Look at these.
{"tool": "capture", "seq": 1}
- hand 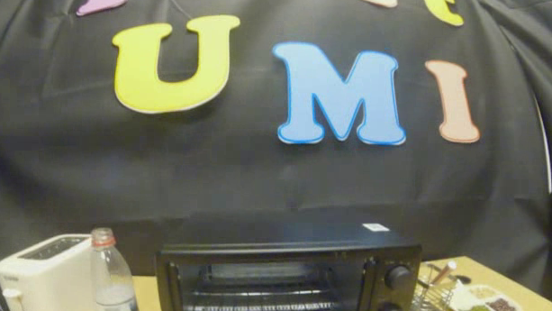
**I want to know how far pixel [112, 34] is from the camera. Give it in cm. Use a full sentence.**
The z-distance from the camera to pixel [112, 34] is 68.2 centimetres.

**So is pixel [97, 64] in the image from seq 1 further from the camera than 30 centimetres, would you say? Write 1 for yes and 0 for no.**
1

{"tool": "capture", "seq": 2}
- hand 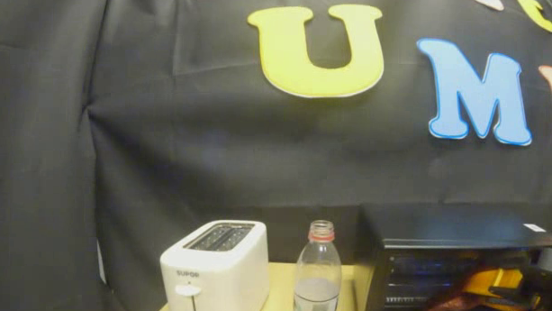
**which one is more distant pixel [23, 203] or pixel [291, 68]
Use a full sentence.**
Of the two, pixel [23, 203] and pixel [291, 68], the farther is pixel [291, 68].

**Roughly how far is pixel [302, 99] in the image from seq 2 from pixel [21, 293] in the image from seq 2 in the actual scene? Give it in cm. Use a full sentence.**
The actual distance between pixel [302, 99] in the image from seq 2 and pixel [21, 293] in the image from seq 2 is close to 85.2 centimetres.

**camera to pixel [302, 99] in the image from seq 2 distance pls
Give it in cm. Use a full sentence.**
The range from the camera to pixel [302, 99] in the image from seq 2 is 70.9 centimetres.

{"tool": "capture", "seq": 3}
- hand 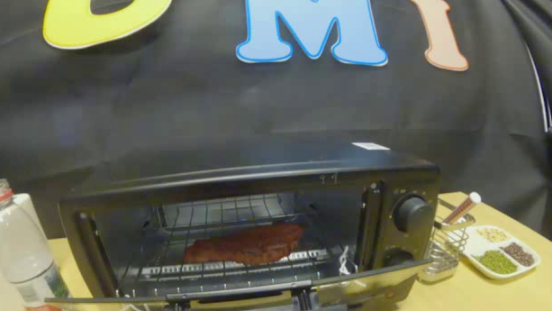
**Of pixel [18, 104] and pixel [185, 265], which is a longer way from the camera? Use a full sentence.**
Of the pair pixel [18, 104] and pixel [185, 265], the one farther out is pixel [18, 104].

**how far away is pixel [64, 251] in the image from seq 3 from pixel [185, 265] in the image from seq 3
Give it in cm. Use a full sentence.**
distance from pixel [185, 265] in the image from seq 3 to pixel [64, 251] in the image from seq 3 is roughly 34.8 centimetres

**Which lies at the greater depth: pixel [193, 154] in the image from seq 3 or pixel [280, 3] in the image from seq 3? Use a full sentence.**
Between pixel [193, 154] in the image from seq 3 and pixel [280, 3] in the image from seq 3, the object deeper in the scene is pixel [280, 3] in the image from seq 3.

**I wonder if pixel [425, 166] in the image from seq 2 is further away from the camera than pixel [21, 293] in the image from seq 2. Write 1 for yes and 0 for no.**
1

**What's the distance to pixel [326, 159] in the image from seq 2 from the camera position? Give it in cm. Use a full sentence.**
The distance between the lens and pixel [326, 159] in the image from seq 2 is 70.8 centimetres.

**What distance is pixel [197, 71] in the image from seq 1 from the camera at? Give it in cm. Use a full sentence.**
The depth of pixel [197, 71] in the image from seq 1 is 70.8 centimetres.

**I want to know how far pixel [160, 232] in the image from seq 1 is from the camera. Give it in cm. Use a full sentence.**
The distance from the camera to pixel [160, 232] in the image from seq 1 is 66.4 centimetres.

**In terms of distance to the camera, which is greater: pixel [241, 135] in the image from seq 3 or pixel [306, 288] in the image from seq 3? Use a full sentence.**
In terms of distance to the camera, between pixel [241, 135] in the image from seq 3 and pixel [306, 288] in the image from seq 3 the larger belongs to pixel [241, 135] in the image from seq 3.

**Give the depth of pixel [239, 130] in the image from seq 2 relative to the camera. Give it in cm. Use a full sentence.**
The range from the camera to pixel [239, 130] in the image from seq 2 is 72.0 centimetres.

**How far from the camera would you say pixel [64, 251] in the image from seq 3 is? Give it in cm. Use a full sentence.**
The camera depth at pixel [64, 251] in the image from seq 3 is 45.6 centimetres.

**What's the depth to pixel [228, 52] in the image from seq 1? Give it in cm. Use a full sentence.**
The range from the camera to pixel [228, 52] in the image from seq 1 is 72.9 centimetres.

